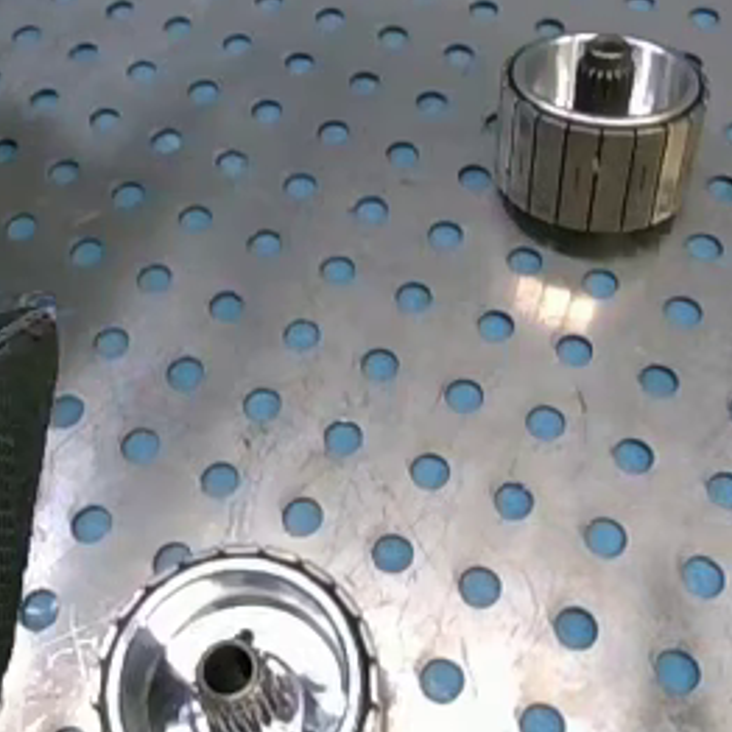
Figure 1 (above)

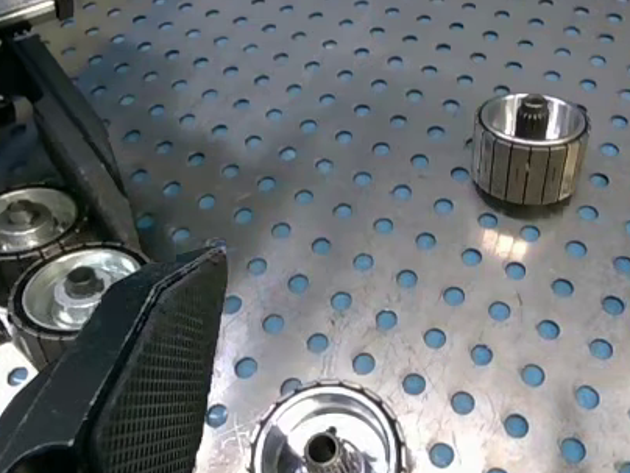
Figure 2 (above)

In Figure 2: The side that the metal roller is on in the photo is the right.
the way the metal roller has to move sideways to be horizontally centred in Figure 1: left.
